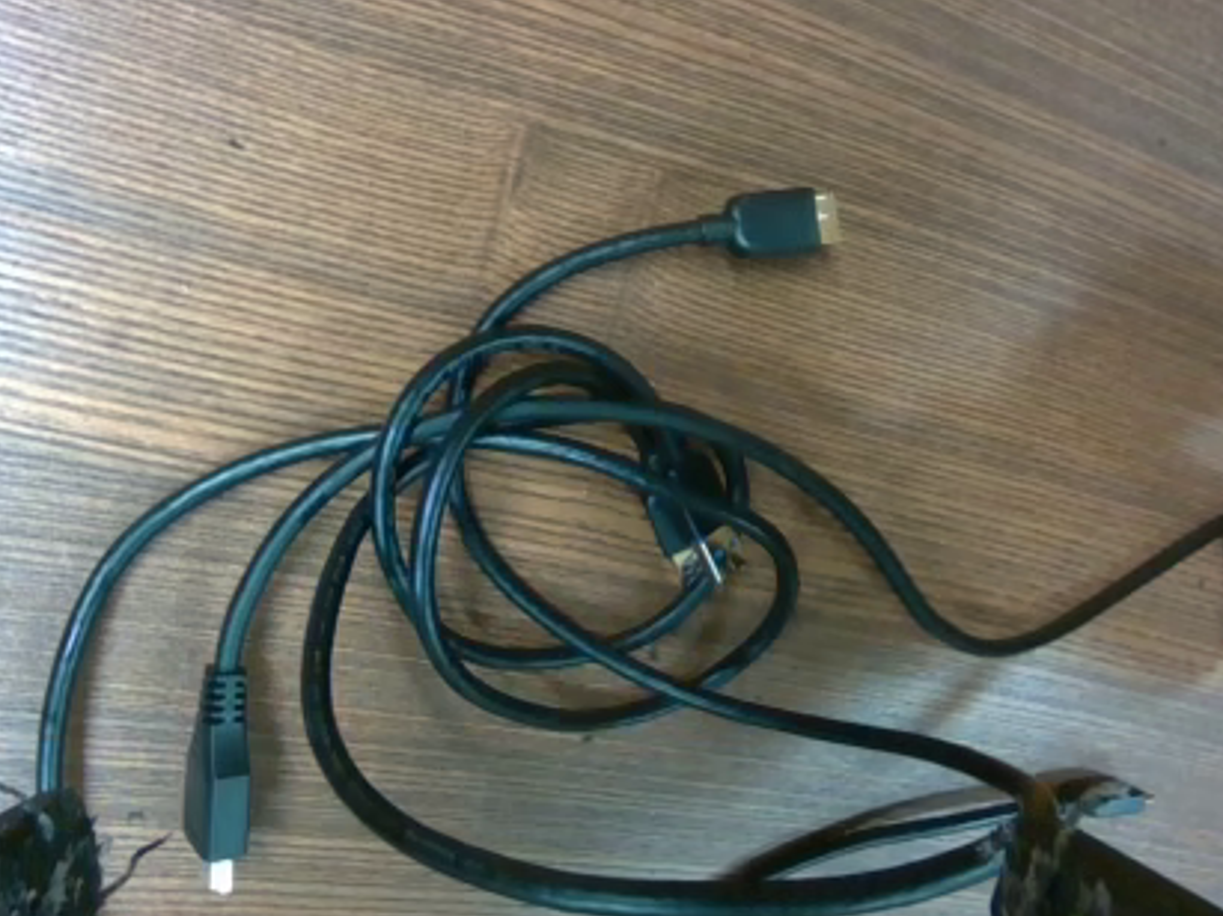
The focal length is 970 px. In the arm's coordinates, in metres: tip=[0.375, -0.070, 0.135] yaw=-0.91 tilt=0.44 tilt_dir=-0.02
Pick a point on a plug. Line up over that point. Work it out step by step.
Plug: pixel (218, 742)
Spot straight below the gripper: (392, 586)
Gap right in the image ~ -0.040 m
Gap up in the image ~ -0.035 m
Image right, in the arm's axes = (cos(yaw), sin(yaw)) = (cos(-0.91), sin(-0.91)) = (0.614, -0.790)
Image up, in the arm's axes = (-sin(yaw), cos(yaw)) = (0.790, 0.614)
Move = gap right * image right + gap up * image up = -0.040 * (0.614, -0.790) + (-0.035) * (0.790, 0.614) = (-0.052, 0.010) m
New position = tip + move = (0.375, -0.070) + (-0.052, 0.010) = (0.323, -0.060) m
Length of the move = sqrt((-0.052)**2 + 0.010**2) = 0.053 m
Lined up before moving (within 0.02 m)? 0.053 >= 0.02, so no
